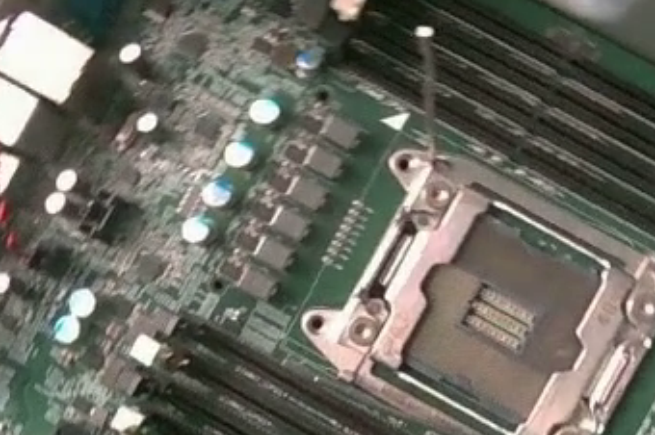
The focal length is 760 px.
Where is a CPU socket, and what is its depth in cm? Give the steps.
Position in the image: (499, 320)
Edges: (374, 255), (625, 386)
Apparent size = sqrt((625 - 374)**2 + (386 - 255)**2) = 283 px
Actual size ~ 8.4 cm
Depth = focal length * actual size / apparent size = 760 * 8.4 / 283 = 22.6 cm
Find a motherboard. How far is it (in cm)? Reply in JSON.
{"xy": [546, 312], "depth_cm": 22.7}
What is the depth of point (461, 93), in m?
0.232
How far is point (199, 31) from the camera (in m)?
0.238
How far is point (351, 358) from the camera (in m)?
0.230
